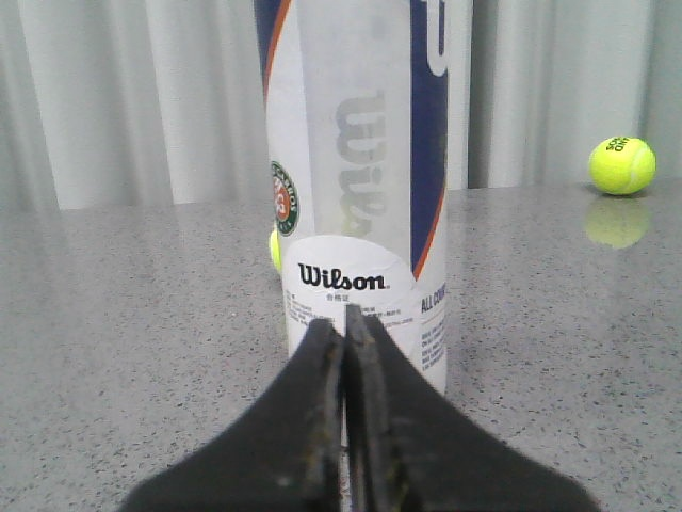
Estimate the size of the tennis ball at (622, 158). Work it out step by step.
True span ≈ 6.3 cm
Opposite edges: (622, 137), (622, 194)
Span in pixels = 194 − 137 = 57 px
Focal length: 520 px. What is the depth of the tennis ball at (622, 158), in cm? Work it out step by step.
Distance = focal length × true span / span in pixels = 520 × 6.3 / 57 = 57.5 cm
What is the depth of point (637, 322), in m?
0.33
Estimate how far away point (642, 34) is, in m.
0.61
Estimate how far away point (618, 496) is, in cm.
20.5
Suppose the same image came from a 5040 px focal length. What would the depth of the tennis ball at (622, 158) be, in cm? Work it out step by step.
Distance = focal length × true span / span in pixels = 5040 × 6.3 / 57 = 557.1 cm
